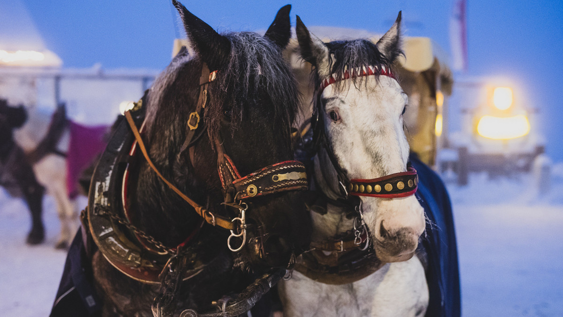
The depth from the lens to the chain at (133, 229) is 1.4 metres.
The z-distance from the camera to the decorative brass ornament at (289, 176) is 1.2 metres.
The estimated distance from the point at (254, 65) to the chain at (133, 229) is 0.7 metres.
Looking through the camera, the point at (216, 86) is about 1.2 metres away.
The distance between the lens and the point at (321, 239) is 1.5 metres.
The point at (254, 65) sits 1.2 metres from the camera.
